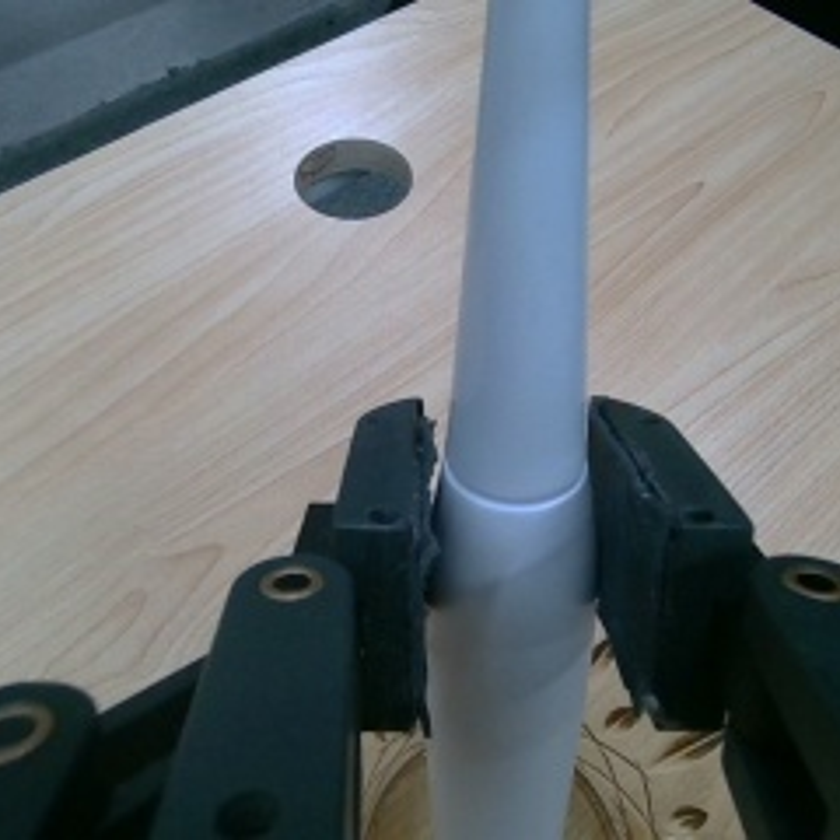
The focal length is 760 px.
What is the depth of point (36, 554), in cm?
23.0
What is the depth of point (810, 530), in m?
0.24
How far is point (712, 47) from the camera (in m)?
0.38
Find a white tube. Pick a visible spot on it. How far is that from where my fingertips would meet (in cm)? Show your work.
Where the fingertips would meet: at (492, 470), depth ≈ 11.4 cm
White tube: at (512, 610), depth ≈ 9.3 cm
Forward = object depth - fingertip depth = 9.3 - 11.4 = -2.1 cm
Right of the fingertips ≈ 0.1 cm
Down from the fingertips ≈ 1.6 cm
Distance = sqrt(forward^2 + right^2 + down^2) = sqrt((-2.1)^2 + 0.1^2 + 1.6^2) = 2.6 cm
